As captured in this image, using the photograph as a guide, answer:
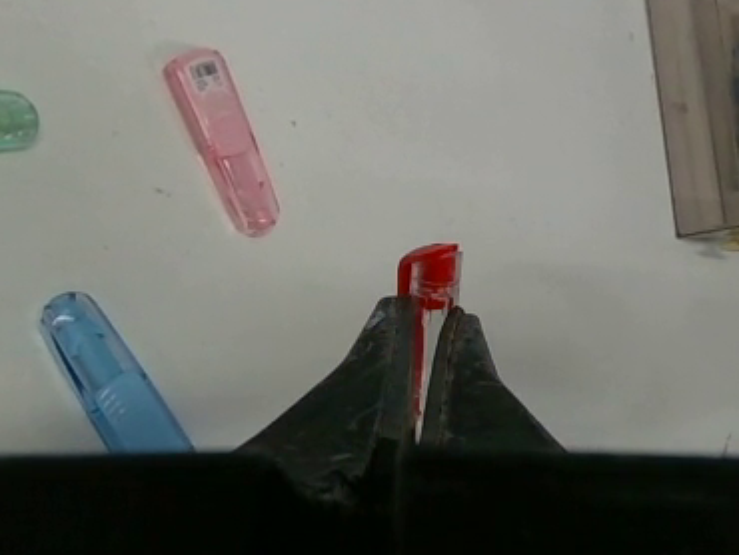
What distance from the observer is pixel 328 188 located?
394 mm

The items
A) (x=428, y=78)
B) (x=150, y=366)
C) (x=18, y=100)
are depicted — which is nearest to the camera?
(x=18, y=100)

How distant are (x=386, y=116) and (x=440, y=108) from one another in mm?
42

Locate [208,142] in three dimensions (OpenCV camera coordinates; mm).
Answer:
(-69, -59, 349)

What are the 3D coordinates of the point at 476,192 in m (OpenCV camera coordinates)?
(0.063, -0.050, 0.457)

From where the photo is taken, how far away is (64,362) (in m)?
0.30

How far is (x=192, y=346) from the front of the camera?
34.3 centimetres

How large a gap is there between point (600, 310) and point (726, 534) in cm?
50.4

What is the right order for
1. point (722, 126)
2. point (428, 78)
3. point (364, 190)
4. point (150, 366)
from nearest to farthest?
point (150, 366) < point (364, 190) < point (428, 78) < point (722, 126)

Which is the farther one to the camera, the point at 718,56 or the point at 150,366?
the point at 718,56

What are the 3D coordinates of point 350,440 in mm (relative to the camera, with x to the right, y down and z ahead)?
(-2, 17, 84)

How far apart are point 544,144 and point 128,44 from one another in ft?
0.88

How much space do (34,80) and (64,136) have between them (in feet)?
0.08

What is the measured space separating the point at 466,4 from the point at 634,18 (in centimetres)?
19.3

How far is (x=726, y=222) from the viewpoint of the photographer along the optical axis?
0.63 metres

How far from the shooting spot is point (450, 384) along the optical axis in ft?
0.34

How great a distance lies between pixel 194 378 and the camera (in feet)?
1.12

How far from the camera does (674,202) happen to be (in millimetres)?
588

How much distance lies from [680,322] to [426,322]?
49.0cm

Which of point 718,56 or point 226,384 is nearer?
point 226,384

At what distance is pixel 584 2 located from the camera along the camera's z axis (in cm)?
55.0

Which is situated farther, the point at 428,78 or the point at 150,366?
the point at 428,78

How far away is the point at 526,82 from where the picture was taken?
1.633 feet
